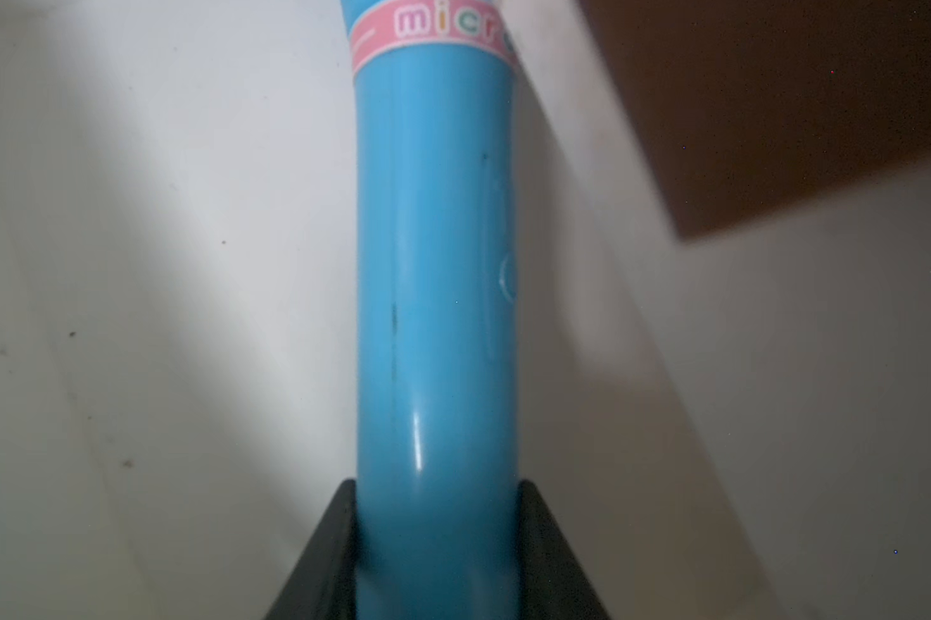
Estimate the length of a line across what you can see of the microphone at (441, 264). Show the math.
Physical size ≈ 3.0 cm
Opposite edges: (357, 268), (514, 262)
Size in the image = √((514 - 357)² + (268 - 262)²) = 157 px
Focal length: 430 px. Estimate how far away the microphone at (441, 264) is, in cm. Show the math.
Distance = focal length · physical size / size in the image = 430 · 3.0 / 157 = 8.2 cm
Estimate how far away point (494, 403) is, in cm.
7.7
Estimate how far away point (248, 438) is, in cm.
12.2
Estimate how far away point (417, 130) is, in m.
0.077
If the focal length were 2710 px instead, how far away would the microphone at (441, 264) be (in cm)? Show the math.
Distance = focal length · physical size / size in the image = 2710 · 3.0 / 157 = 51.8 cm
